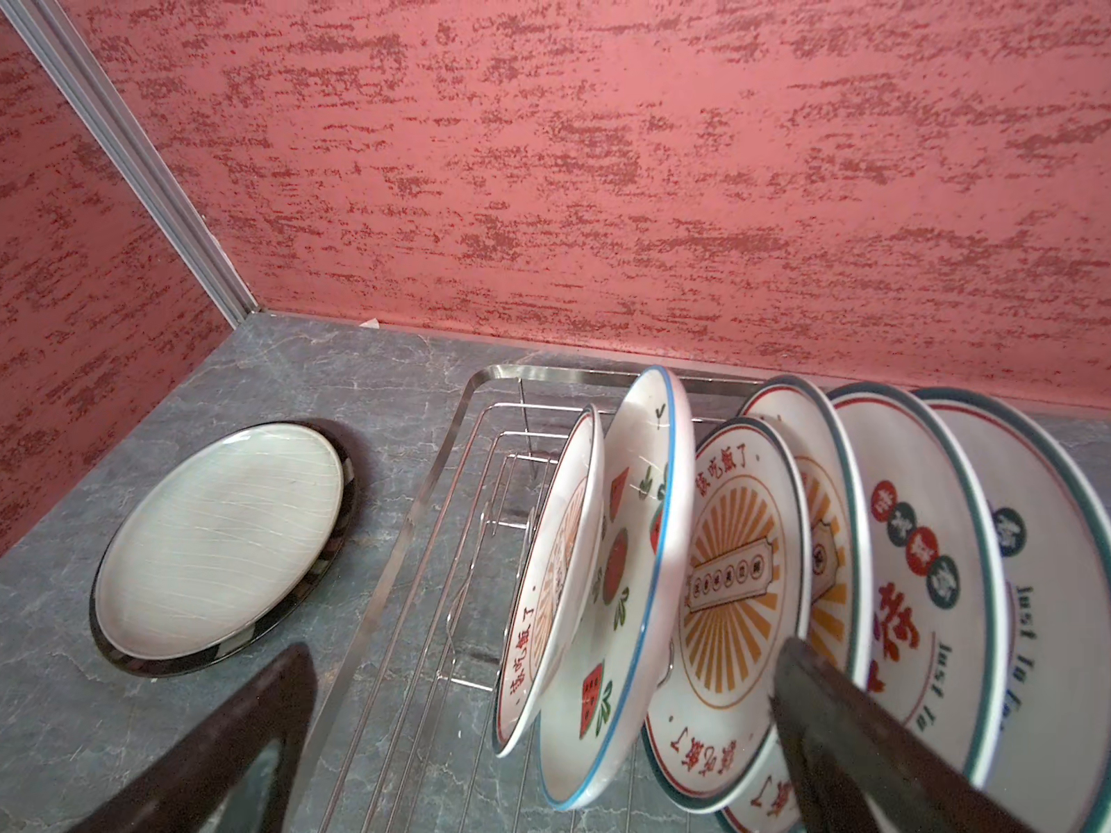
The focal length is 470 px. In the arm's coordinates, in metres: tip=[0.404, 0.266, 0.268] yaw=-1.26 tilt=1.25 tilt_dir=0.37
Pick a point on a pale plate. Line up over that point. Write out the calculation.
Pale plate: pixel (709, 733)
Where the gripper would land: (580, 770)
Gap right in the picture ≈ 0.057 m
Gap up in the picture ≈ 0.021 m
Picture right, in the arm's axes = (cos(yaw), sin(yaw)) = (cos(-1.26), sin(-1.26)) = (0.306, -0.952)
Picture up, in the arm's axes = (-sin(yaw), cos(yaw)) = (0.952, 0.306)
Move = gap right × picture right + gap up × picture up = 0.057 × (0.306, -0.952) + 0.021 × (0.952, 0.306) = (0.037, -0.048) m
Target = tip + move = (0.404, 0.266) + (0.037, -0.048) = (0.441, 0.218) m
Distance to move = √(0.037² + (-0.048)²) = 0.061 m
Already lined up (within 0.02 m)? 0.061 ≥ 0.02, so no
